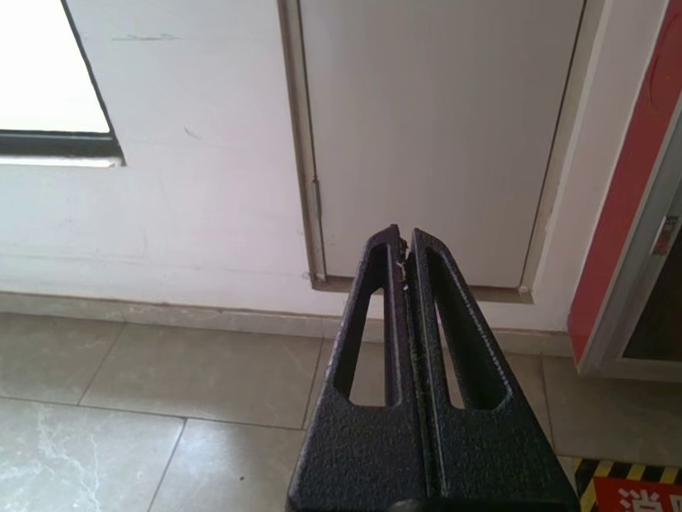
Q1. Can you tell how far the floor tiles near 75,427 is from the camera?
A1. 1376 millimeters

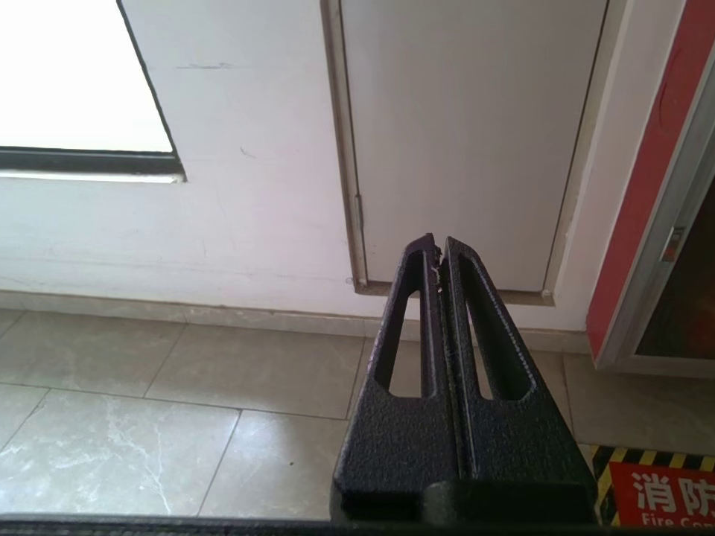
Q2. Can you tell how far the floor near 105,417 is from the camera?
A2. 1427 millimeters

